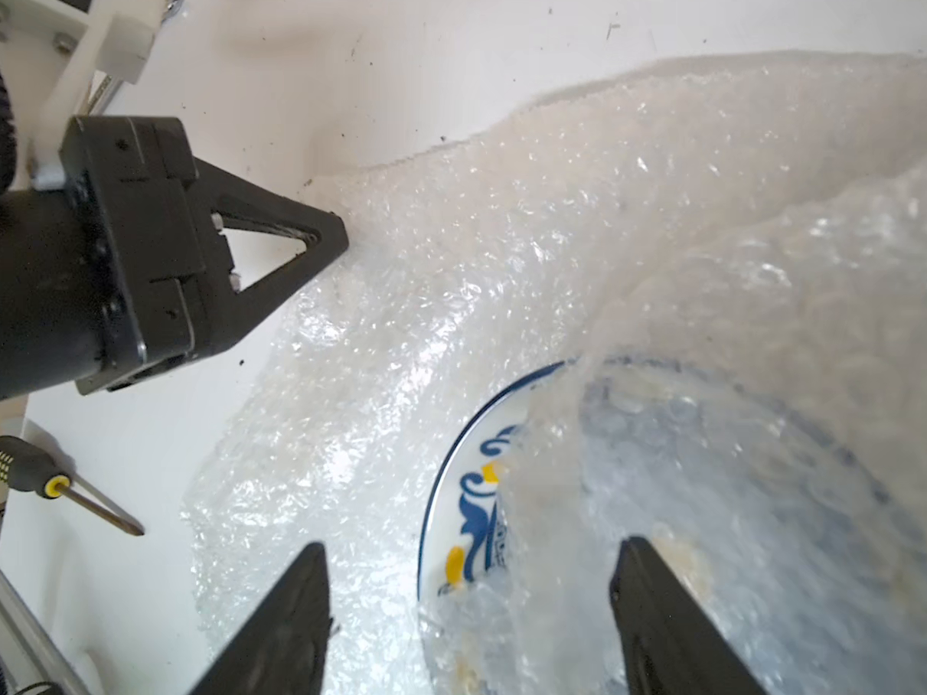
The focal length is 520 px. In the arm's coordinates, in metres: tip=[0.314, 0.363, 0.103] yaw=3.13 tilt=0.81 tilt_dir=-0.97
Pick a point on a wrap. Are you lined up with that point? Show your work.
Wrap: at (515, 229)
Spot straight below the gripper: (605, 487)
Error right in the picture: about -0.032 m
Error up in the picture: about 0.088 m
Picture right, in the arm's axes = (cos(yaw), sin(yaw)) = (cos(3.13), sin(3.13)) = (-1.000, 0.012)
Picture up, in the arm's axes = (-sin(yaw), cos(yaw)) = (-0.012, -1.000)
Move = error right * picture right + error up * picture up = -0.032 * (-1.000, 0.012) + 0.088 * (-0.012, -1.000) = (0.031, -0.088) m
Goal = tip + move = (0.314, 0.363) + (0.031, -0.088) = (0.345, 0.275) m
Length of the move = sqrt(0.031^2 + (-0.088)^2) = 0.093 m
Lined up (within 0.02 m)? 0.093 >= 0.02, so no
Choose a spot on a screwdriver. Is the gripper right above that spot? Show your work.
Screwdriver: at (27, 466)
Spot straight below the gripper: (605, 487)
Error right in the picture: about -0.414 m
Error up in the picture: about -0.028 m (measured parallel to the ground, though from here the point appears above the landing spot)
Picture right, in the arm's axes = (cos(yaw), sin(yaw)) = (cos(3.13), sin(3.13)) = (-1.000, 0.012)
Picture up, in the arm's axes = (-sin(yaw), cos(yaw)) = (-0.012, -1.000)
Move = error right * picture right + error up * picture up = -0.414 * (-1.000, 0.012) + (-0.028) * (-0.012, -1.000) = (0.414, 0.023) m
Goal = tip + move = (0.314, 0.363) + (0.414, 0.023) = (0.728, 0.386) m
Length of the move = sqrt(0.414^2 + 0.023^2) = 0.415 m
Lined up (within 0.02 m)? 0.415 >= 0.02, so no
